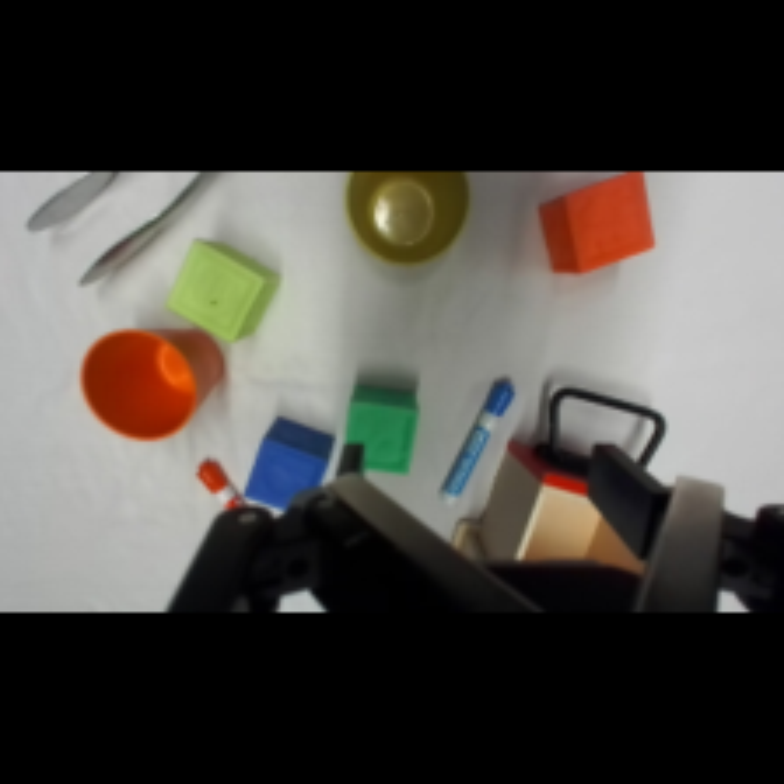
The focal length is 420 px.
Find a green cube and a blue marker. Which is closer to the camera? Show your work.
Green cube: pixel (225, 292), depth ≈ 31.0 cm
Blue marker: pixel (502, 397), depth ≈ 36.8 cm
Comparison: 31.0 < 36.8
Answer: green cube
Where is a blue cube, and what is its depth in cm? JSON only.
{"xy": [292, 460], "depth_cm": 34.3}
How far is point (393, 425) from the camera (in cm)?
33.5
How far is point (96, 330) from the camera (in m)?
0.36
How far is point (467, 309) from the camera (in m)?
0.36
